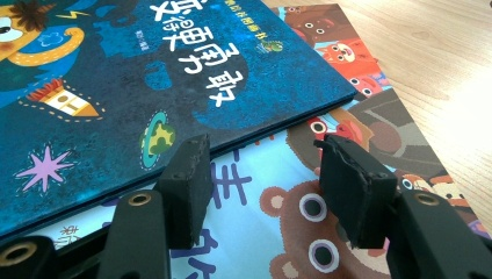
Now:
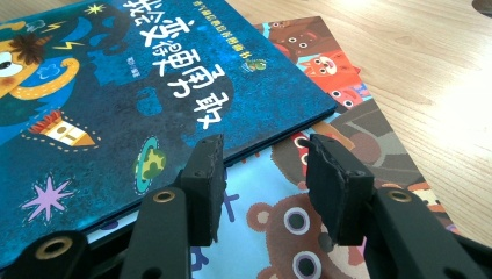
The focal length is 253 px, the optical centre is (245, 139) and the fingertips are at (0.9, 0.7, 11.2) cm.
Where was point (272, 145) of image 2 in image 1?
[287, 129]
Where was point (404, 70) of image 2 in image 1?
[421, 64]
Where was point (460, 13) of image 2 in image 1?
[478, 12]
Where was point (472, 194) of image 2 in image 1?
out of view
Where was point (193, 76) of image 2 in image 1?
[205, 53]
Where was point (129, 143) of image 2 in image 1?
[135, 116]
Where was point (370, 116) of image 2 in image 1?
[390, 106]
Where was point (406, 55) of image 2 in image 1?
[424, 50]
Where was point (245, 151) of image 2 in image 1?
[259, 132]
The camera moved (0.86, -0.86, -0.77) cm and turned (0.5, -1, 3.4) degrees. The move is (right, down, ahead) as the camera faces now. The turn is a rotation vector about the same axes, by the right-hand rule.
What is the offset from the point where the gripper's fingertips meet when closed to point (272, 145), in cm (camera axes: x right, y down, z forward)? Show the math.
Match in image 1: (287, 129)
Lens distortion: small
Without the rotation = (287, 129) rotated by (-0.5, 1, -3.4) degrees = (291, 129)
Shift in x = 291 - 272 = 19 px
Pixels from centre = 291 - 245 = 46 px
Depth = (focal length * move right - pixels from centre * move ahead) / shift = (253 * 0.86 - 46 * (-0.77)) / 19 = (217.58 - (-35.42)) / 19 = 253 / 19 = 13.3 cm
Right of the camera = (x - centre x) * depth / focal length = (272 - 245) * 13.3 / 253 = 1.4 cm
Down from the camera = (y - centre y) * depth / focal length = (145 - 139) * 13.3 / 253 = 0.3 cm
Offset = (right, down, depth) - fingertips = (1.4, 0.3, 13.3) - (0.9, 0.7, 11.2) = (0.5, -0.4, 2.1) cm
Is that point where the fingertips would close? no
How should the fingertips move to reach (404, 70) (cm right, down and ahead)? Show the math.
Match in image 1: (421, 64)
Lens distortion: small
Without the rotation = (421, 64) rotated by (-0.5, 1, -3.4) degrees = (422, 55)
Shift in x = 422 - 404 = 18 px
Pixels from centre = 422 - 245 = 177 px
Depth = (focal length * move right - pixels from centre * move ahead) / shift = (253 * 0.86 - 177 * (-0.77)) / 18 = (217.58 - (-136.29)) / 18 = 353.87 / 18 = 19.7 cm
Right of the camera = (x - centre x) * depth / focal length = (404 - 245) * 19.7 / 253 = 12.4 cm
Down from the camera = (y - centre y) * depth / focal length = (70 - 139) * 19.7 / 253 = -5.4 cm
Offset = (right, down, depth) - fingertips = (12.4, -5.4, 19.7) - (0.9, 0.7, 11.2) = (11.5, -6.1, 8.5) cm
Is that point where the fingertips would close? no
